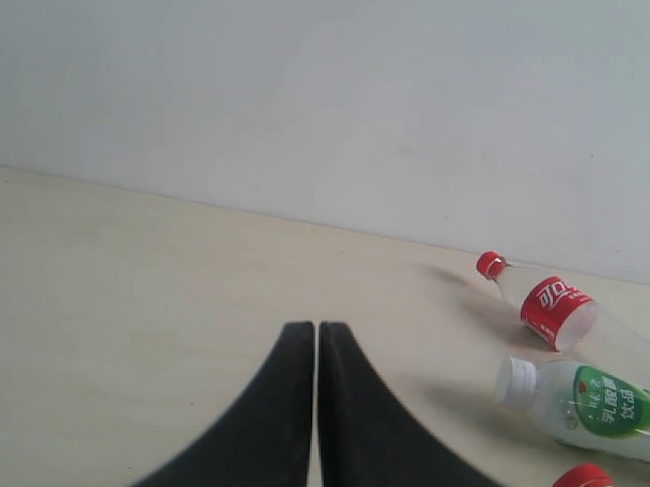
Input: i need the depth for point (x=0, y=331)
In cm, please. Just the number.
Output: 41.0
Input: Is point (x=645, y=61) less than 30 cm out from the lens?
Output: No
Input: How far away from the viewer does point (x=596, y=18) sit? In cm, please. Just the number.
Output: 58.6
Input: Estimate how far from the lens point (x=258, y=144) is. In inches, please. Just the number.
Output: 25.4
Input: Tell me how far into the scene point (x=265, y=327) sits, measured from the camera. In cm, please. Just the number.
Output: 48.6
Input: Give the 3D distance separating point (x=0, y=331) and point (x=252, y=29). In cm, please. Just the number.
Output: 38.9
